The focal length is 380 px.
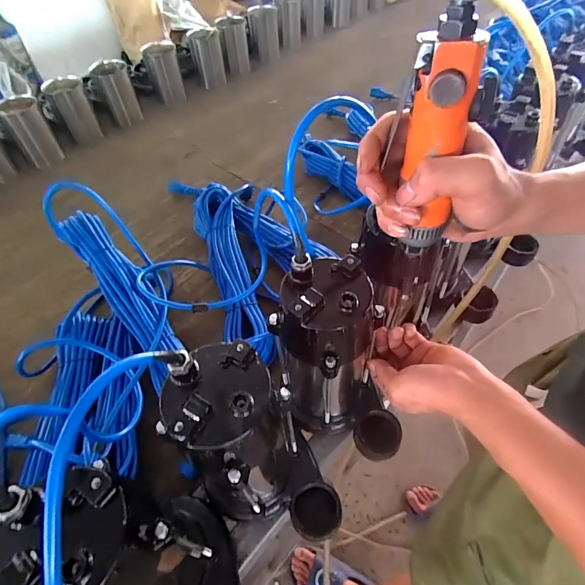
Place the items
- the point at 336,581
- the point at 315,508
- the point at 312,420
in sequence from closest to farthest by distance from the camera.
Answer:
1. the point at 315,508
2. the point at 312,420
3. the point at 336,581

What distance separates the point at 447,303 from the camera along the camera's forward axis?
0.595 m

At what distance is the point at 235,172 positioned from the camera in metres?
0.888

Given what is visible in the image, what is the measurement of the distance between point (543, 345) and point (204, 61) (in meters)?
1.665

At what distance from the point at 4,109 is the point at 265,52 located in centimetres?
93.3

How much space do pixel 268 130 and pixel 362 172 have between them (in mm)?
841

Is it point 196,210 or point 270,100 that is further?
point 270,100

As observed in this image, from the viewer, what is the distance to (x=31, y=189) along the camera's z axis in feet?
2.823

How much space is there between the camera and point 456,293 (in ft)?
1.946

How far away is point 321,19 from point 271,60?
10.92 inches

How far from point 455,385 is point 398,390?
0.054m

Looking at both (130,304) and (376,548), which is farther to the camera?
(376,548)

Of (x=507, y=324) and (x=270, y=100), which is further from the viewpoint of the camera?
(x=507, y=324)

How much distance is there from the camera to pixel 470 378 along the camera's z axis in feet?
1.157

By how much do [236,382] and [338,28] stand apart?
1.731 m

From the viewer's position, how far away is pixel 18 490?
0.771ft

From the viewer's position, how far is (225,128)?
102.0 cm

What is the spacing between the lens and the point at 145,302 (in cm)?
53.8

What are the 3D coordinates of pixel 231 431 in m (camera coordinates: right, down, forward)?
(-0.043, 0.098, 0.266)

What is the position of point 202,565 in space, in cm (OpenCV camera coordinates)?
(-9.0, 27.4, 38.0)

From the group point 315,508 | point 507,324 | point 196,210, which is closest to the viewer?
point 315,508

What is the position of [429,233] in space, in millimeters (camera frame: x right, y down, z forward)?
(103, -44, 283)

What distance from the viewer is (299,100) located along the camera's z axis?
3.702ft
